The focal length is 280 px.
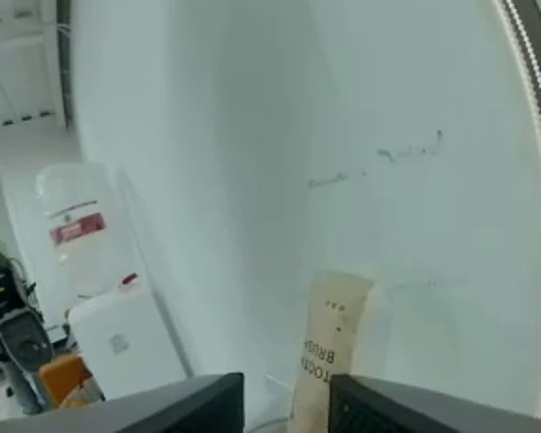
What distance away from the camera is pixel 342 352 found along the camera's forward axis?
141mm

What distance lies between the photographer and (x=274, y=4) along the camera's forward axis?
0.199 metres

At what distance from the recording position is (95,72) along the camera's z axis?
1039 mm

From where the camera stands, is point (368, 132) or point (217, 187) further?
point (217, 187)

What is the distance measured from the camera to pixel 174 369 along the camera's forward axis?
0.904m

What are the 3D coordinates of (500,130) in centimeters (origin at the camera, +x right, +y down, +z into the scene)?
(10.6, -4.1, 10.7)

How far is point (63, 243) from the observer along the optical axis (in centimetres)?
82.9

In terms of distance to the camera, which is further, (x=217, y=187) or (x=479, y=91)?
(x=217, y=187)

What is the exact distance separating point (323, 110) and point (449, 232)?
116 mm

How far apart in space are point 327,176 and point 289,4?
13.4cm

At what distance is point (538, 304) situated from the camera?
0.347 feet

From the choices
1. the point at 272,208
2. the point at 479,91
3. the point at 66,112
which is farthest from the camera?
the point at 66,112

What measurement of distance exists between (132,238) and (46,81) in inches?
113.14

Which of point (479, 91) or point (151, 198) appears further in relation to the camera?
point (151, 198)

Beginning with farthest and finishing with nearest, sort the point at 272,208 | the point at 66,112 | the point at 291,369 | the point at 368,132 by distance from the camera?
1. the point at 66,112
2. the point at 291,369
3. the point at 272,208
4. the point at 368,132

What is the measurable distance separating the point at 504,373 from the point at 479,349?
0.072 ft

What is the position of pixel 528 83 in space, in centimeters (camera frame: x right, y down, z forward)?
(11.1, -6.0, 9.1)

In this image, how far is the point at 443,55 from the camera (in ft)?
0.389

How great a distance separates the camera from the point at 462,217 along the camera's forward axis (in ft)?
0.435

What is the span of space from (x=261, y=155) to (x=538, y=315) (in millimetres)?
240

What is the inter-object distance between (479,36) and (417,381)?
222mm

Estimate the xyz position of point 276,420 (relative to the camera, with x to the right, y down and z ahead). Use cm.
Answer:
(0.3, 14.9, 17.9)

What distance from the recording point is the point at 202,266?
1.595 feet
